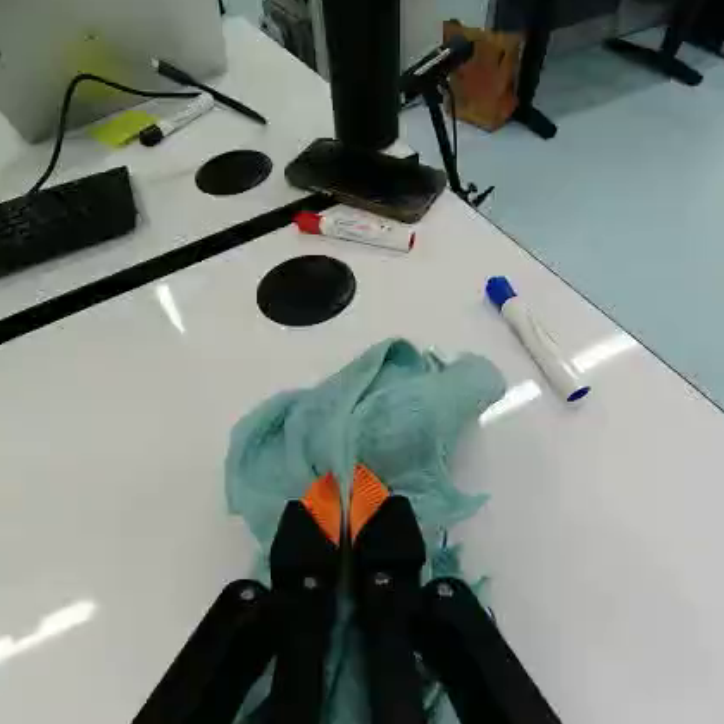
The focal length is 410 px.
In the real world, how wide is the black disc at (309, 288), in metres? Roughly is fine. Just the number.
0.09
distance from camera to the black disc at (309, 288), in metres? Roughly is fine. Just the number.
0.37
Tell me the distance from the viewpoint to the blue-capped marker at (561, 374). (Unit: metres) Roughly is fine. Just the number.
0.29
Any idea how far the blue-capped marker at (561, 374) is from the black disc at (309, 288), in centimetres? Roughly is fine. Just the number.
22
